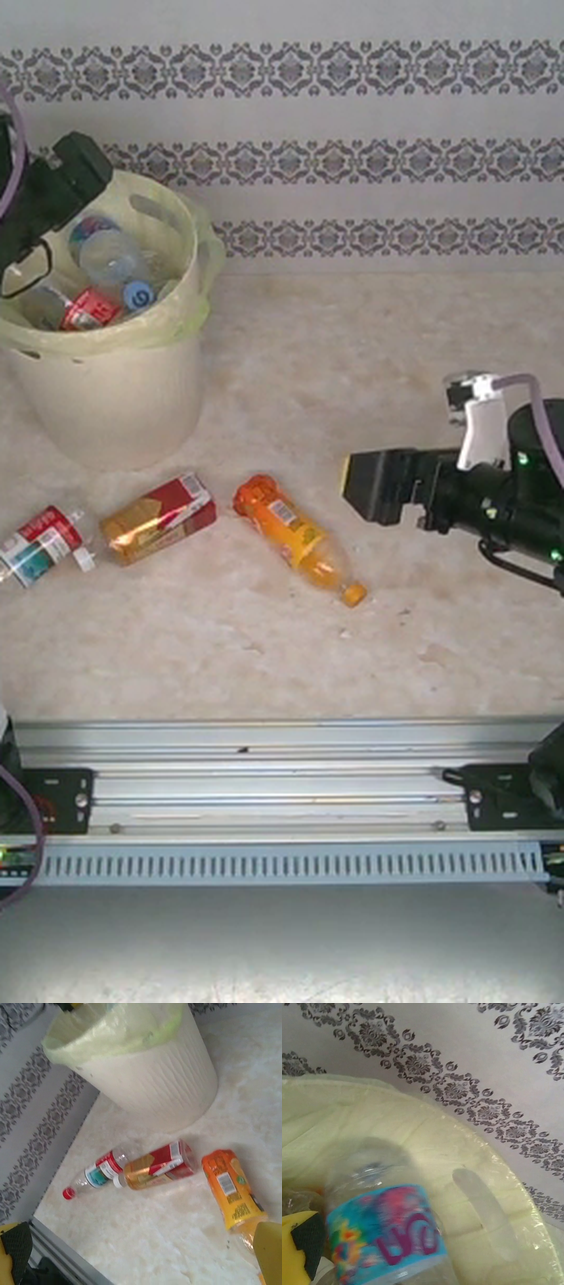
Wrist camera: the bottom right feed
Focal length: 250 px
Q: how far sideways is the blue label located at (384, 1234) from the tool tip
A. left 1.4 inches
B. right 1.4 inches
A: A. left 1.4 inches
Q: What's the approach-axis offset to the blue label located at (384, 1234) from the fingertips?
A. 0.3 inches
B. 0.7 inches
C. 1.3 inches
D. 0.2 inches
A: C. 1.3 inches
